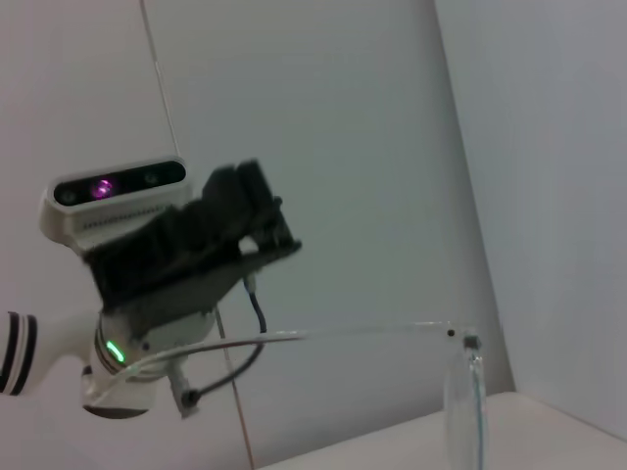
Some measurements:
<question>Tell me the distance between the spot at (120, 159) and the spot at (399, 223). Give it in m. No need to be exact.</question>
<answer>Approximately 0.36 metres.</answer>
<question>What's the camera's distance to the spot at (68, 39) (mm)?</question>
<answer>Around 682 millimetres.</answer>
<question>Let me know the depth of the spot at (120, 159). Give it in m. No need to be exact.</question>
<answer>The depth is 0.71 metres.</answer>
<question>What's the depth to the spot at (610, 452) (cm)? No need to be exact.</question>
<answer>Looks like 63 centimetres.</answer>
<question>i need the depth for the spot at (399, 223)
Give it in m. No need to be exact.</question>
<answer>It's 0.79 metres away.</answer>
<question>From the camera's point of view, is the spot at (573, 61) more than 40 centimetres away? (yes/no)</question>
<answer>Yes</answer>
